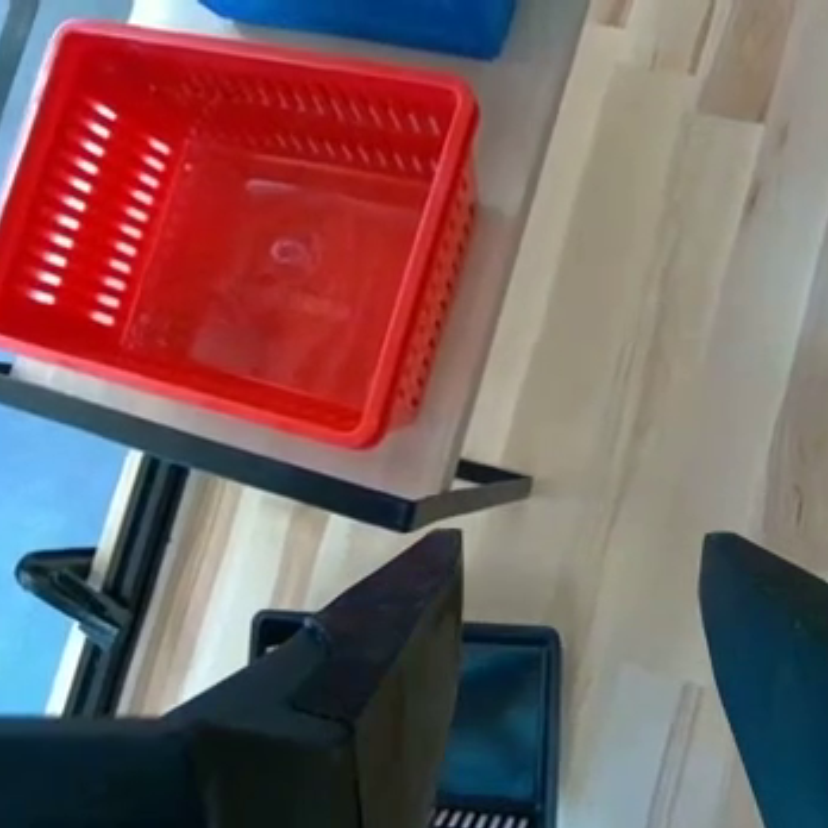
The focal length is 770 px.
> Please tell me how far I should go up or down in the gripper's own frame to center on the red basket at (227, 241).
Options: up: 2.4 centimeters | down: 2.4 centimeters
up: 2.4 centimeters
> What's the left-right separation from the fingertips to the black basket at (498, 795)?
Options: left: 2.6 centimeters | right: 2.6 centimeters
left: 2.6 centimeters
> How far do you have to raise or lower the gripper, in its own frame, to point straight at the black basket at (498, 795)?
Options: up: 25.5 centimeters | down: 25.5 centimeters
down: 25.5 centimeters
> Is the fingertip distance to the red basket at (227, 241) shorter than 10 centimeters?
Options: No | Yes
No
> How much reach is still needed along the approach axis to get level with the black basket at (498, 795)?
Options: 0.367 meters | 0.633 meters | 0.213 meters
0.213 meters
